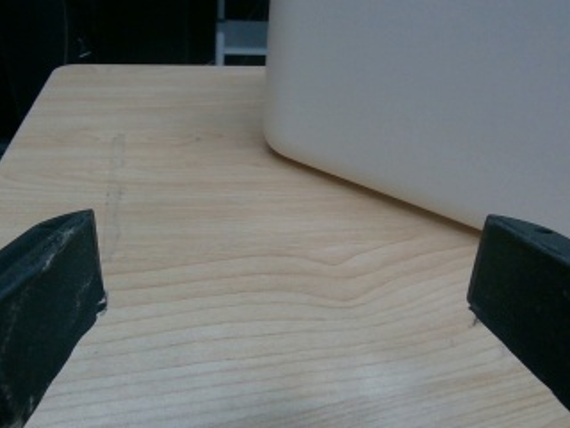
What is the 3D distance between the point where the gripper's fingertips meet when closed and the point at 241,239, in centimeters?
11.1

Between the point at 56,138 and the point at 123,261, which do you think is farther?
the point at 56,138

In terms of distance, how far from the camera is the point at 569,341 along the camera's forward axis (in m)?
0.072

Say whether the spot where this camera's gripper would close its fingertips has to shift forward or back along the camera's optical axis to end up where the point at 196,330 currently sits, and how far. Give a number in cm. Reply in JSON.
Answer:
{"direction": "forward", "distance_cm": 5.6}

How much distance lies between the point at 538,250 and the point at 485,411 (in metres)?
0.111

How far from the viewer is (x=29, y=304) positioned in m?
0.063

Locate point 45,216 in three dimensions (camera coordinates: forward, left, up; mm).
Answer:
(217, 142, -2)

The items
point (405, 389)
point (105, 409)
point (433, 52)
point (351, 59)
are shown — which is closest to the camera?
point (105, 409)

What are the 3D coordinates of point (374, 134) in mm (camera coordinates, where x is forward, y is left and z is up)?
(241, -54, 48)

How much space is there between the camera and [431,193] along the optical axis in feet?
0.790

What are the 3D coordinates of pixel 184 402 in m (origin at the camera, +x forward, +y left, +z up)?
(0.144, 0.038, -0.072)

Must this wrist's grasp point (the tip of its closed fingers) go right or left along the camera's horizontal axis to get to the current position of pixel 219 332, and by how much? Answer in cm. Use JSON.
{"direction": "left", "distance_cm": 2.8}

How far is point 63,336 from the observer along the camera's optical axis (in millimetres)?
74

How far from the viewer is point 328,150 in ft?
0.864

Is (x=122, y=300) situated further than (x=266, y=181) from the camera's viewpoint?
No

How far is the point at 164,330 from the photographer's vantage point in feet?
0.548

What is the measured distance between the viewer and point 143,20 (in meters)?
1.529

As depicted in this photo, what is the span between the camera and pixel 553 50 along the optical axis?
17.9 cm

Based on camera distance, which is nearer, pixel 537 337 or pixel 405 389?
pixel 537 337

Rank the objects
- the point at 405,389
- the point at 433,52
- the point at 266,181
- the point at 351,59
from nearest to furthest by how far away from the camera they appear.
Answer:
the point at 405,389
the point at 433,52
the point at 351,59
the point at 266,181

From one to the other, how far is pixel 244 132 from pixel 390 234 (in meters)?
0.159

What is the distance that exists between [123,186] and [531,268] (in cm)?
23.2

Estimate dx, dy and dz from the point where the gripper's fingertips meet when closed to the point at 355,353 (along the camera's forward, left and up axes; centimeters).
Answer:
(5.8, -3.1, -5.3)

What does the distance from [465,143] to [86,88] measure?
14.00 inches

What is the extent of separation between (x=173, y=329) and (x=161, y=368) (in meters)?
0.019

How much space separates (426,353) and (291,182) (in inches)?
5.64

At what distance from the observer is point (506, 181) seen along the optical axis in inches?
8.43
